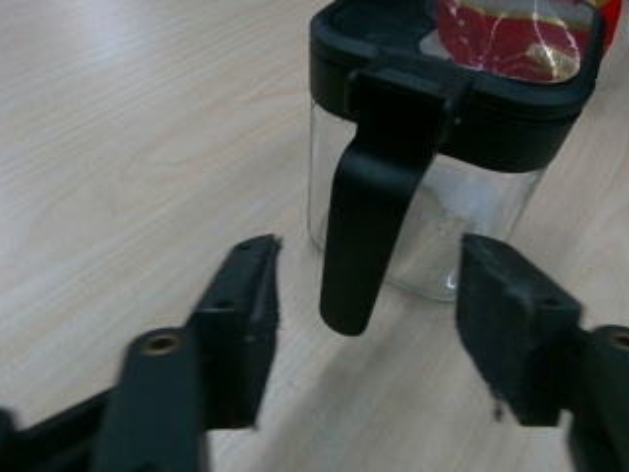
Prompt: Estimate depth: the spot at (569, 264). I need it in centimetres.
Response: ~17.4 cm

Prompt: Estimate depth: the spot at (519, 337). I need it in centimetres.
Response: ~7.0 cm

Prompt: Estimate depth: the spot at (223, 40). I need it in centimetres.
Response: ~29.9 cm

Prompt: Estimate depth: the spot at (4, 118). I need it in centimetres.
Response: ~23.0 cm

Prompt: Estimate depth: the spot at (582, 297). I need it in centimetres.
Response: ~16.3 cm

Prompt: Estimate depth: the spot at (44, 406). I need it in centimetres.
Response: ~13.4 cm

